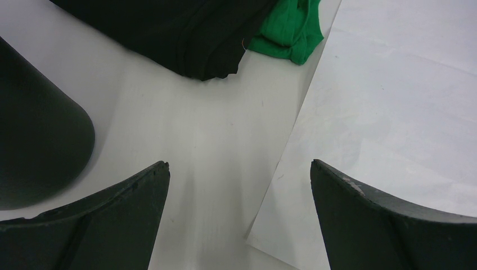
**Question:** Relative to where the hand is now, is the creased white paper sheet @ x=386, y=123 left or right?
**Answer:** right

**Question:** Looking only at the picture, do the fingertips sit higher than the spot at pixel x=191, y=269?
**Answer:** yes

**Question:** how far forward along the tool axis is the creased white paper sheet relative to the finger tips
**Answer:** approximately 71 mm

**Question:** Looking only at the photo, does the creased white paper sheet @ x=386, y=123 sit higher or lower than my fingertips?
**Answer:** higher

